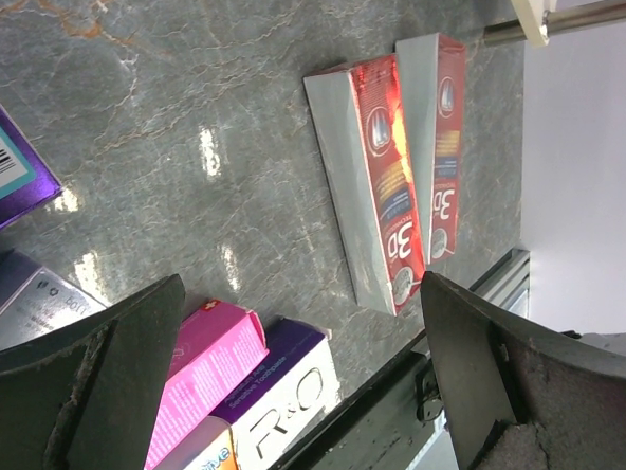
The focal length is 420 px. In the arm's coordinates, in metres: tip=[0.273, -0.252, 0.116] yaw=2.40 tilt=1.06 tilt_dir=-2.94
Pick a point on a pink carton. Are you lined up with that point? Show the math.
Pink carton: pixel (221, 338)
Where the gripper would land if lowered straight down: (159, 254)
Error right in the picture ~ 0.015 m
Error up in the picture ~ -0.042 m
Picture right, in the arm's axes = (cos(yaw), sin(yaw)) = (cos(2.40), sin(2.40)) = (-0.737, 0.675)
Picture up, in the arm's axes = (-sin(yaw), cos(yaw)) = (-0.675, -0.737)
Move = error right * picture right + error up * picture up = 0.015 * (-0.737, 0.675) + (-0.042) * (-0.675, -0.737) = (0.017, 0.041) m
Target = tip + move = (0.273, -0.252) + (0.017, 0.041) = (0.290, -0.211) m
Distance to move = sqrt(0.017**2 + 0.041**2) = 0.044 m
Lined up (within 0.02 m)? 0.044 >= 0.02, so no
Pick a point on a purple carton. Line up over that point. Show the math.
Purple carton: pixel (7, 179)
Where the gripper would land if lowered straight down: (159, 254)
Error right in the picture ~ -0.073 m
Error up in the picture ~ 0.039 m
Picture right, in the arm's axes = (cos(yaw), sin(yaw)) = (cos(2.40), sin(2.40)) = (-0.737, 0.675)
Picture up, in the arm's axes = (-sin(yaw), cos(yaw)) = (-0.675, -0.737)
Move = error right * picture right + error up * picture up = -0.073 * (-0.737, 0.675) + 0.039 * (-0.675, -0.737) = (0.027, -0.078) m
Target = tip + move = (0.273, -0.252) + (0.027, -0.078) = (0.300, -0.330) m
Distance to move = sqrt(0.027**2 + (-0.078)**2) = 0.083 m
Lined up before the move (within 0.02 m)? 0.083 >= 0.02, so no
